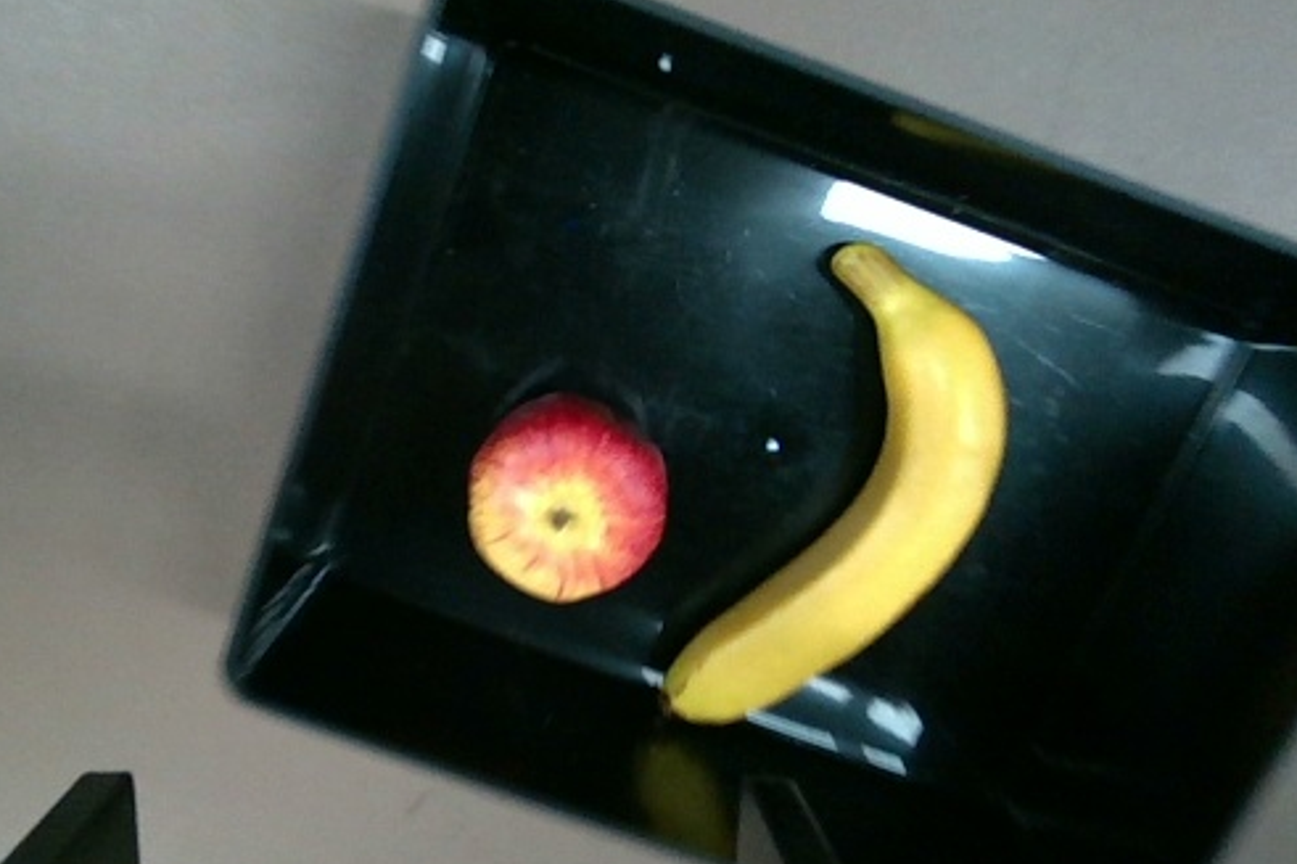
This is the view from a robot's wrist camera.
Estimate the apple at (566, 479)'s real width, not how big it looks in the image.
67 mm.
what is distance of the apple at (566, 479) to the camera
335 mm.
What is the depth value of the banana at (920, 505)?
355 mm.
